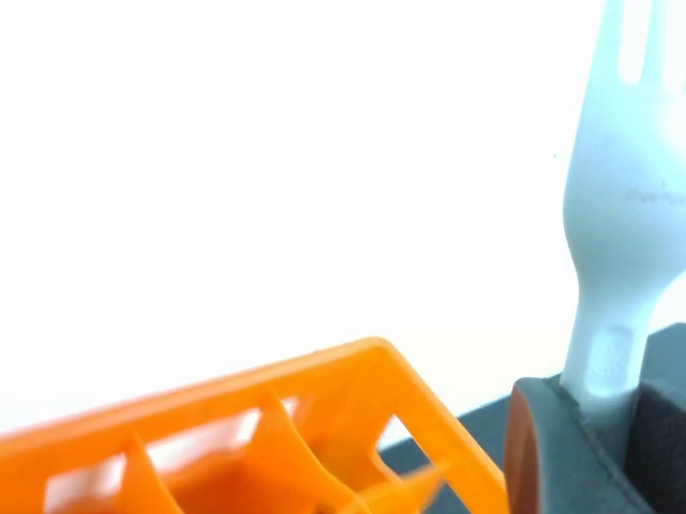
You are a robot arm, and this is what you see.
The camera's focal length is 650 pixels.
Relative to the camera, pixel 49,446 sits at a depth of 24.2 cm.
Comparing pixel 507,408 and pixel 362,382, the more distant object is pixel 507,408.
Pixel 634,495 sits 7.7 cm from the camera.
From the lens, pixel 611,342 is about 10.7 cm away.
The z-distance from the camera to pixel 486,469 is 31.4 cm.
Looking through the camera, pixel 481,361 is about 52.7 cm away.
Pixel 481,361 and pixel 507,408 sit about 5.7 cm from each other.
